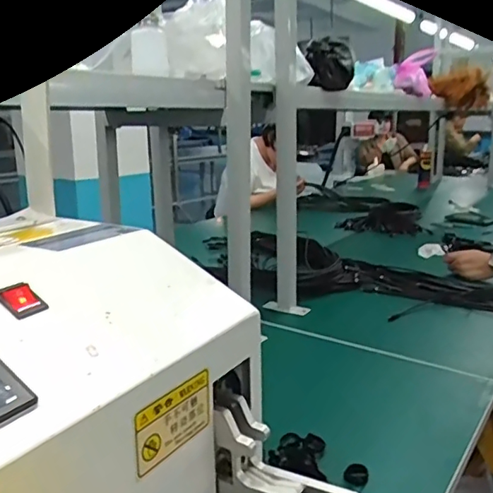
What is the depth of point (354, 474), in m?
0.597
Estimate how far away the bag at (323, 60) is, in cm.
120.8
